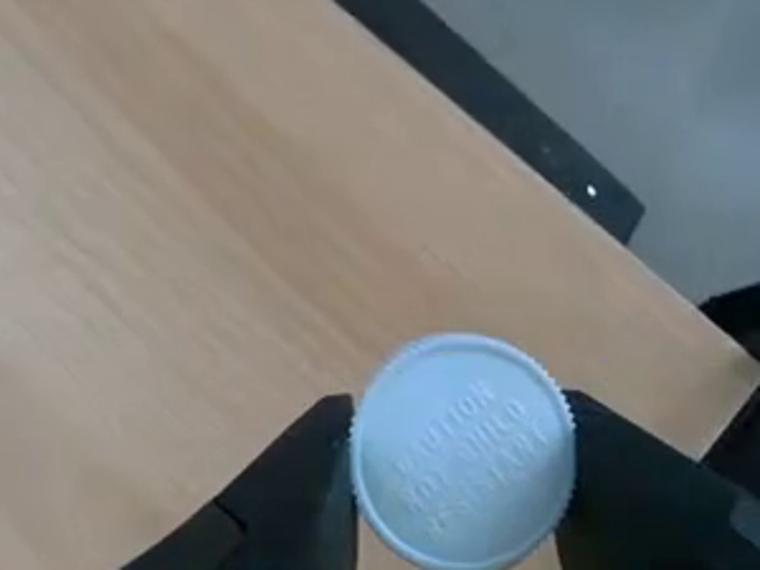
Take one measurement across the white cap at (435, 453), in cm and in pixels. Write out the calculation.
Actual span ≈ 2.4 cm
Edge pixels: (350, 453), (573, 453)
Apparent span = 573 − 350 = 223 px
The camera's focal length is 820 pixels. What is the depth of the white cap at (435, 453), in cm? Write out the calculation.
Depth = focal length × actual span / apparent span = 820 × 2.4 / 223 = 8.8 cm
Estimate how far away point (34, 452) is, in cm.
18.3
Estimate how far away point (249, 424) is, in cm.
18.4
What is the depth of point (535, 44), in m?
1.266
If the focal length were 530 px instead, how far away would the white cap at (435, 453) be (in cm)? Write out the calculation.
Depth = focal length × actual span / apparent span = 530 × 2.4 / 223 = 5.7 cm
